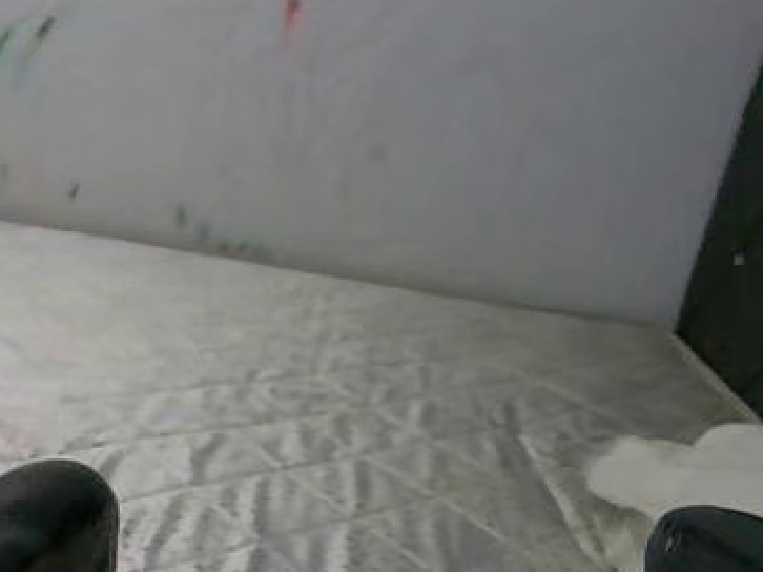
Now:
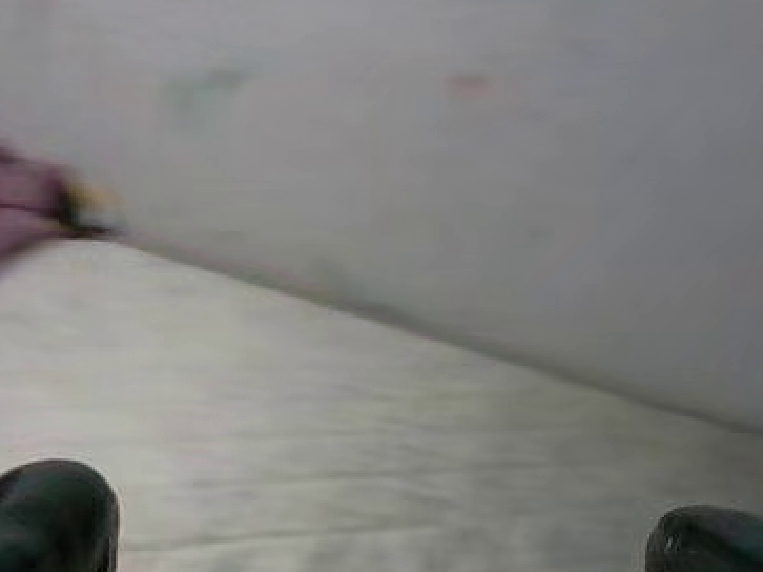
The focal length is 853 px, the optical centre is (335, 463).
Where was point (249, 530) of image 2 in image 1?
[128, 435]
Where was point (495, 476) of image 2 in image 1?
[370, 371]
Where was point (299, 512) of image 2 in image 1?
[178, 415]
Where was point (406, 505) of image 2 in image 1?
[286, 401]
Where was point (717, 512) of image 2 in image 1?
on the gripper
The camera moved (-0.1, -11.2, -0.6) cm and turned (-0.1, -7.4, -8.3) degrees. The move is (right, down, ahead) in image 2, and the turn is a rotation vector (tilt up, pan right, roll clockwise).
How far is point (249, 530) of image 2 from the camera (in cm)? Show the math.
Match in image 1: (128, 435)
Lens distortion: small
Corrected for the turn = (128, 435) rotated by (0.1, 7.4, 8.3) degrees = (247, 413)
Disparity in y = 413 - 530 = -117 px
Pixels from centre = 413 - 463 = -50 px
Depth = (focal length * move down - pixels from centre * move ahead) / disparity = (853 * (-11.2) - (-50) * (-0.6)) / (-117) = (-9553.6 - 30) / (-117) = -9583.6 / (-117) = 81.9 cm
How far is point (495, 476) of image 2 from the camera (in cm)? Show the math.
Match in image 1: (370, 371)
Lens distortion: small
Corrected for the turn = (370, 371) rotated by (0.1, 7.4, 8.3) degrees = (495, 382)
Disparity in y = 382 - 476 = -94 px
Pixels from centre = 382 - 463 = -81 px
Depth = (focal length * move down - pixels from centre * move ahead) / disparity = (853 * (-11.2) - (-81) * (-0.6)) / (-94) = (-9553.6 - 48.6) / (-94) = -9602.2 / (-94) = 102.2 cm
